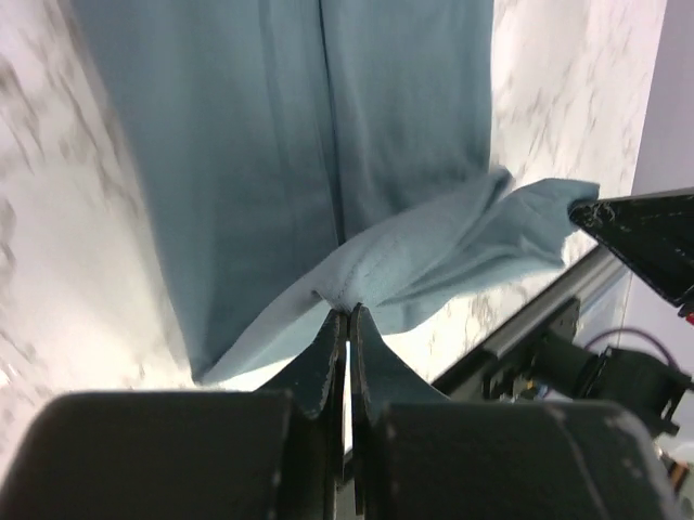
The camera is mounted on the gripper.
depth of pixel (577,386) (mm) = 458
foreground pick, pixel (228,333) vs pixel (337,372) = pixel (337,372)
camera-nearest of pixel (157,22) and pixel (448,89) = pixel (157,22)
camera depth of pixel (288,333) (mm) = 240
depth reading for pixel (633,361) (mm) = 427
